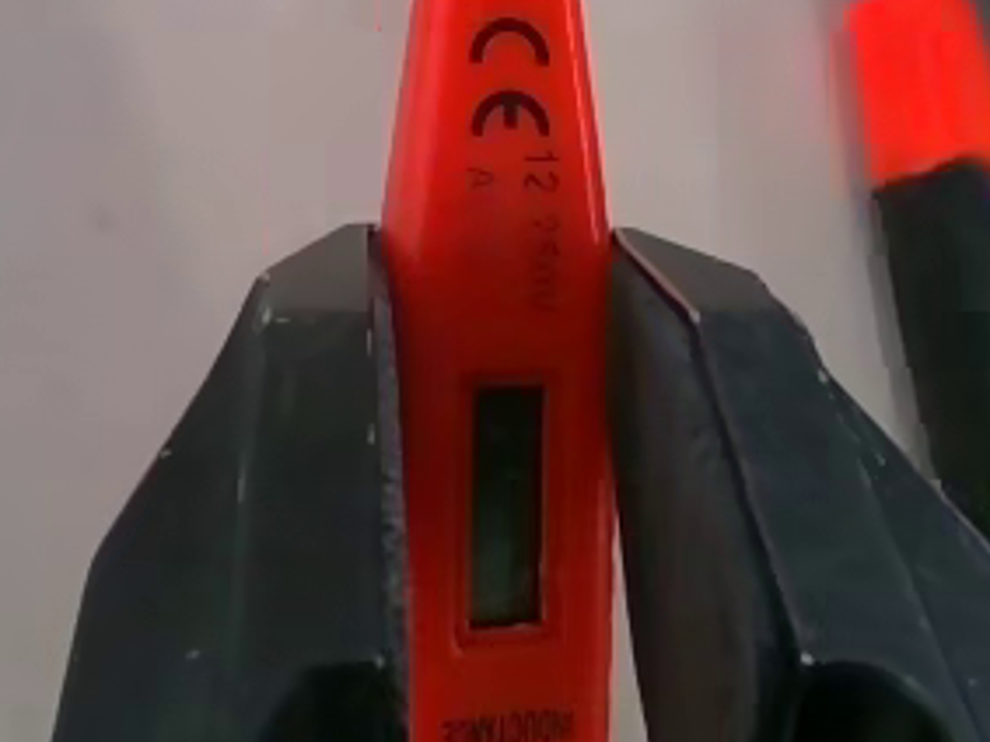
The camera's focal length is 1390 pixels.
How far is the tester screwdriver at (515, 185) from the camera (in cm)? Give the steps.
Physical size ≈ 1.4 cm
Edges: (386, 185), (603, 185)
Apparent size = 603 − 386 = 217 px
Depth = focal length × physical size ÷ apparent size = 1390 × 1.4 ÷ 217 = 9.0 cm
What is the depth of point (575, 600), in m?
0.092
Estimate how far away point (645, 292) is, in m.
0.087
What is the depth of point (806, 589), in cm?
6.3
